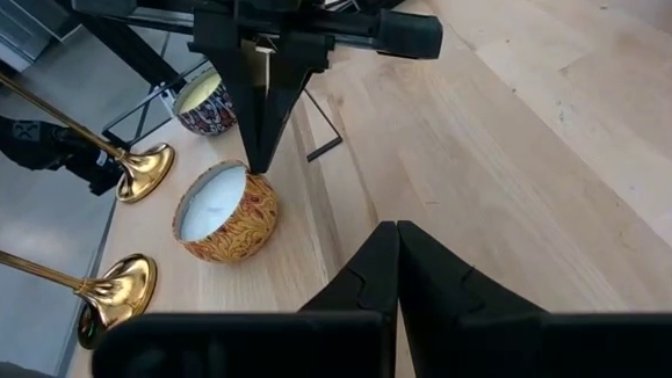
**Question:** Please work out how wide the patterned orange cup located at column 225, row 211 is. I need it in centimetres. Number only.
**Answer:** 5.8

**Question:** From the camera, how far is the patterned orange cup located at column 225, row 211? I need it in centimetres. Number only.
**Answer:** 21.2

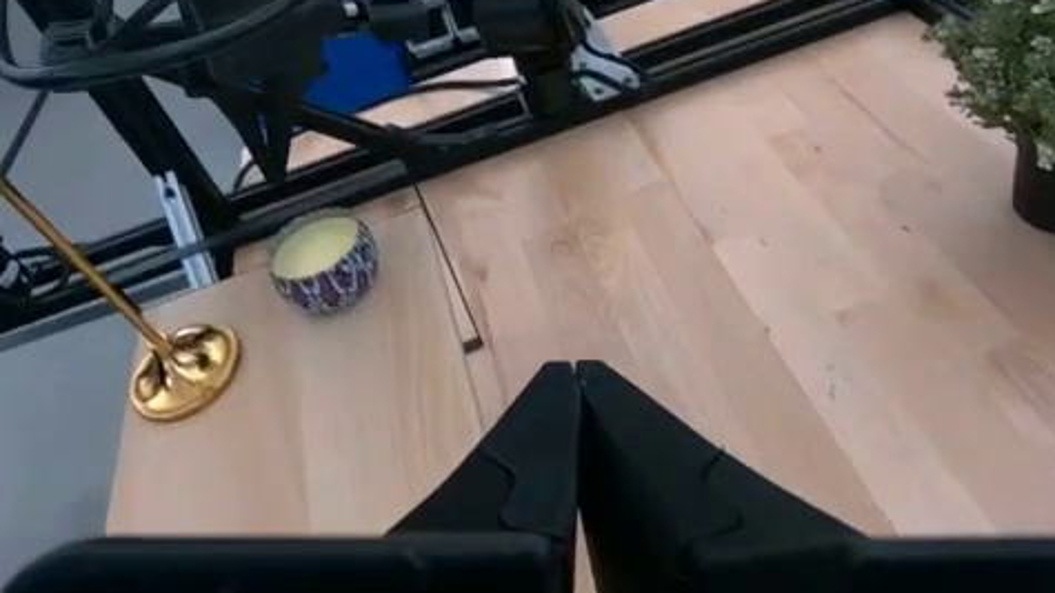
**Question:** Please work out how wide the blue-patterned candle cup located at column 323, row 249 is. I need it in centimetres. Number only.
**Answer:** 6.0

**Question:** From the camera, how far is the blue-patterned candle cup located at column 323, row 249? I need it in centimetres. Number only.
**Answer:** 40.6

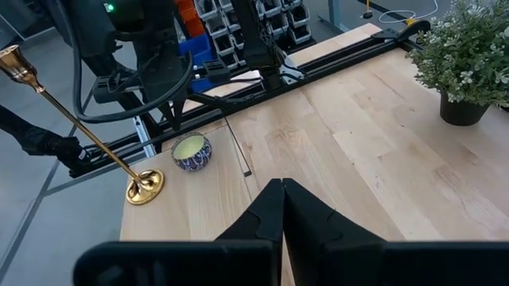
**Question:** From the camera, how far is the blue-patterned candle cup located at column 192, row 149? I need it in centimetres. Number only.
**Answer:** 39.2

